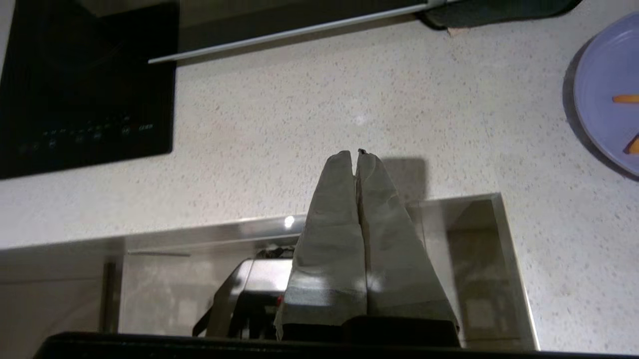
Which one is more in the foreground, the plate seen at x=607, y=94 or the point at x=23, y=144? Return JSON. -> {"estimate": "plate seen at x=607, y=94"}
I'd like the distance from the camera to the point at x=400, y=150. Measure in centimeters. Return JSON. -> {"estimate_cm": 36.9}
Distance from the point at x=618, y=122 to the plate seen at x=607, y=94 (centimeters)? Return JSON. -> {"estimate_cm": 3.2}
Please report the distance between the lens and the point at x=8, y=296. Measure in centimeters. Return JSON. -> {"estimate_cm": 98.4}
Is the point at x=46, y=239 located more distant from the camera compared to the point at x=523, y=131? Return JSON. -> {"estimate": true}
